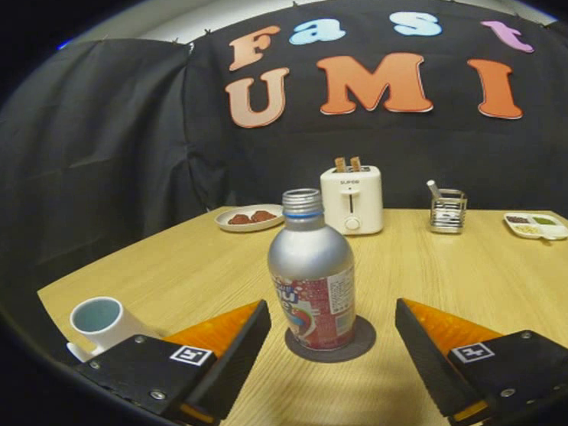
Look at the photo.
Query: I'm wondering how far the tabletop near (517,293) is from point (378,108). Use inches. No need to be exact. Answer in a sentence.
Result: I get 30 inches.
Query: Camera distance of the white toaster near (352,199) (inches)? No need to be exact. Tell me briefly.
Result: Around 22 inches.
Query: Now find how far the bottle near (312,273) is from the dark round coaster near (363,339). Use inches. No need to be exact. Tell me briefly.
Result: Looks like 6 inches.
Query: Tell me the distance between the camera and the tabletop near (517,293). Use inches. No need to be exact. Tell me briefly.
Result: Maybe 9 inches.
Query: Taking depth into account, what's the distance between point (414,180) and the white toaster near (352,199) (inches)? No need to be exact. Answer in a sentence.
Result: It comes to 14 inches.
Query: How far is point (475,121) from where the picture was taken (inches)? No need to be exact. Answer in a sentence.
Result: Its depth is about 22 inches.
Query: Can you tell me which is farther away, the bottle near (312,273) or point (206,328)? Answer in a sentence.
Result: The bottle near (312,273) is the more distant one.
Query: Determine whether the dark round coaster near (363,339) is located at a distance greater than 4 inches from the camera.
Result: Yes
